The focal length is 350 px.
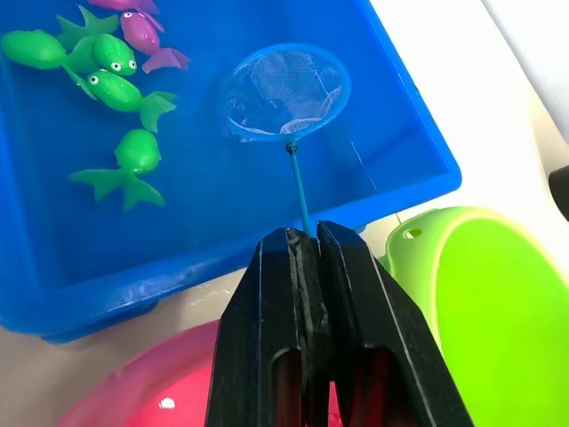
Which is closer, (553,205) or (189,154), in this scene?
(189,154)

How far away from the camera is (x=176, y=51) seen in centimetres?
20.4

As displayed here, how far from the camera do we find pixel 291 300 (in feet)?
0.21

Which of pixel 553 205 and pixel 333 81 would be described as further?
pixel 553 205

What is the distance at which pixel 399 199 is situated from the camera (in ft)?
0.54

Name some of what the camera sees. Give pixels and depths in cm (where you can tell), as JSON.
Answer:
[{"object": "net", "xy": [287, 91]}, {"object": "lime green bucket", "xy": [484, 294]}, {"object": "toy fish", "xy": [113, 89], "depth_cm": 16.6}]

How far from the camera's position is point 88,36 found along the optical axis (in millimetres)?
179

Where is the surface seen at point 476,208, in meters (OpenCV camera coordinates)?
(0.090, -0.001, 0.164)

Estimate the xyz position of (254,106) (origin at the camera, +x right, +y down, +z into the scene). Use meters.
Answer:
(-0.015, -0.055, 0.188)

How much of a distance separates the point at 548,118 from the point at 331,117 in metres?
0.45

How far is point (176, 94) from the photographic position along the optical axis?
19.9 cm

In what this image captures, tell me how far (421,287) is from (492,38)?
0.51 meters

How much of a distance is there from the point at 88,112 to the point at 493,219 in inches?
8.05

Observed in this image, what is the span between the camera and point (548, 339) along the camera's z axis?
0.17 meters

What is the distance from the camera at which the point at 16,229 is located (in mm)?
105

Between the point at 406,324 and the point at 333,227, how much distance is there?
31mm

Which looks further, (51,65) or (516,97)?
(516,97)

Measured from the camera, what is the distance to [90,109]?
0.571 feet
